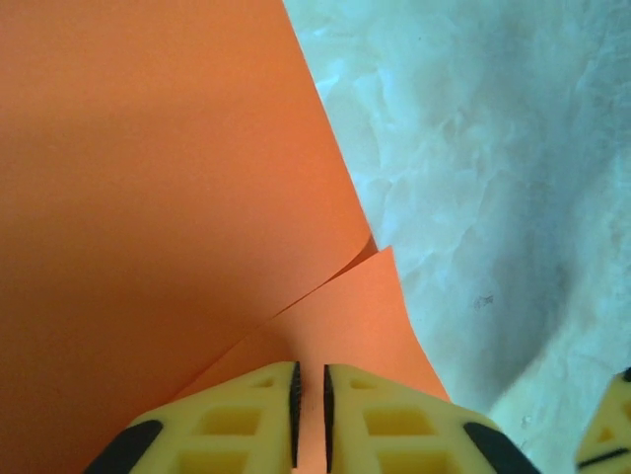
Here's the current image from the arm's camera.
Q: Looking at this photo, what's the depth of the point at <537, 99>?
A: 0.183 m.
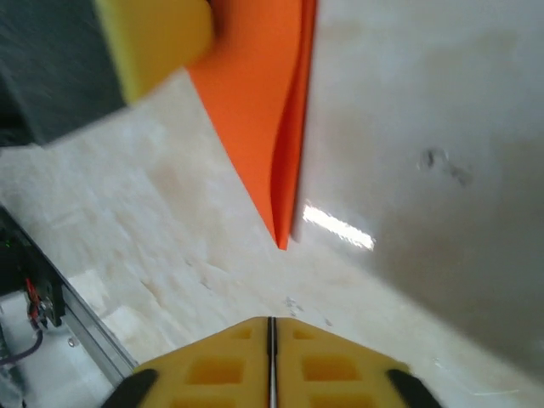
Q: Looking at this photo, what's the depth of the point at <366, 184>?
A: 0.102 m.
